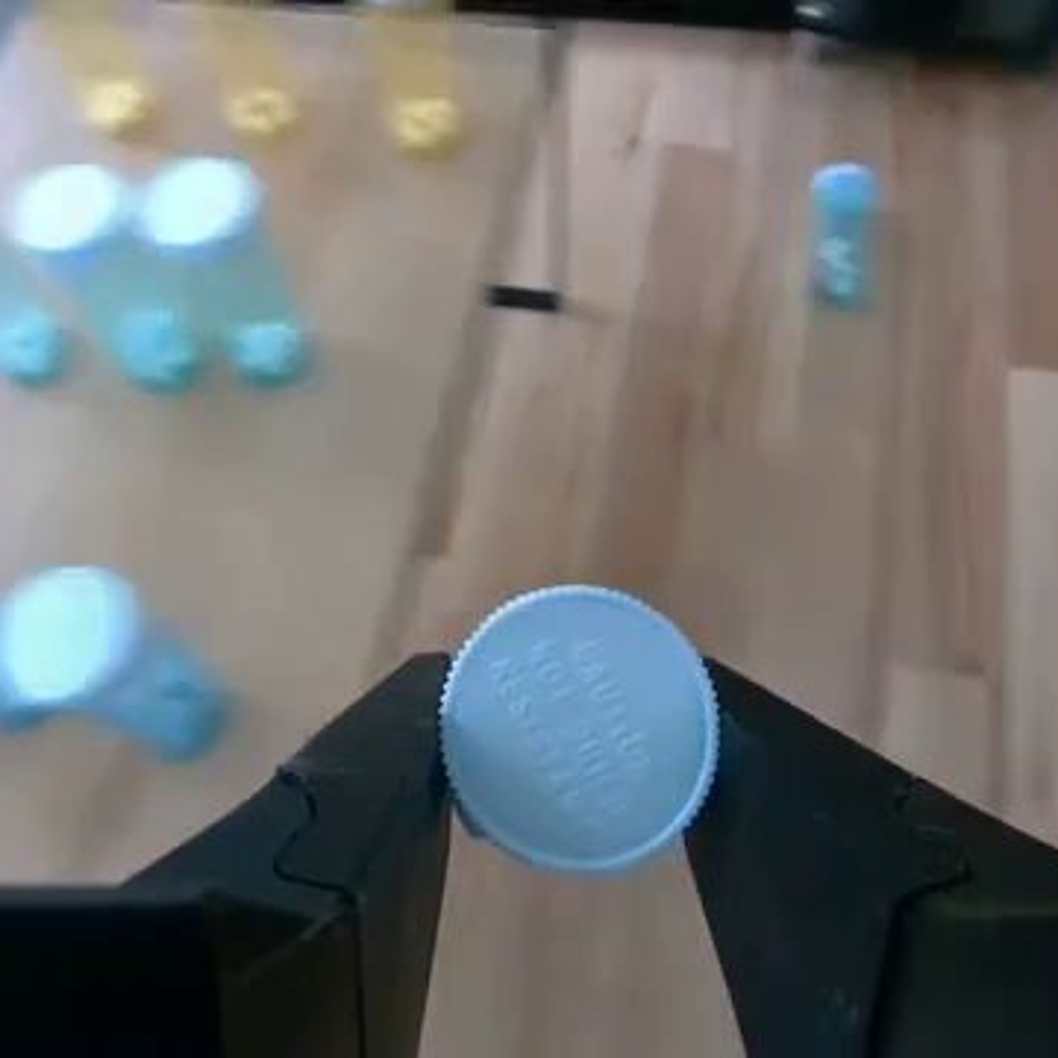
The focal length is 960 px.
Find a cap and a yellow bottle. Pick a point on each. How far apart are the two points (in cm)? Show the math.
Cap: pixel (580, 715), depth: about 8.9 cm
Yellow bottle: pixel (415, 48), depth: about 27.1 cm
Difference in the image plane: about 15.9 cm
Depth difference = 27.1 - 8.9 = 18.2 cm
Total distance = sqrt(difference in the image plane^2 + depth difference^2) = sqrt(15.9^2 + 18.2^2) = 24.2 cm
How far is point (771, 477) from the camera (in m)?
0.40
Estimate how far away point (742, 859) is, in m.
0.08
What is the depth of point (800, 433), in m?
0.41
